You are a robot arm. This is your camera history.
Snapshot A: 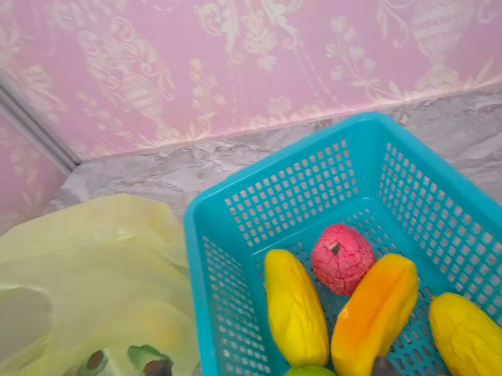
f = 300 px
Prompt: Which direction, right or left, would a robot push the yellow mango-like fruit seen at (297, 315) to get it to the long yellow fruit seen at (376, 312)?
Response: right

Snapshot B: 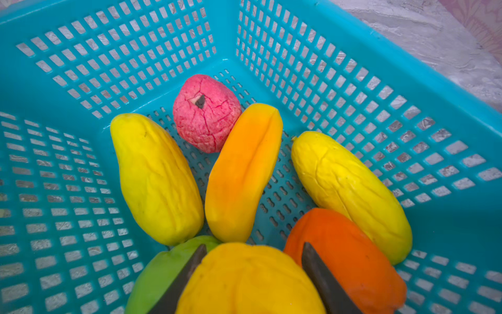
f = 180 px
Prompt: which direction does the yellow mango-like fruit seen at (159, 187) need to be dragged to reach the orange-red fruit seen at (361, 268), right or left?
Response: right

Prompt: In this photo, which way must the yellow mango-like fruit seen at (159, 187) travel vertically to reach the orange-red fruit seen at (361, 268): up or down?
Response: down

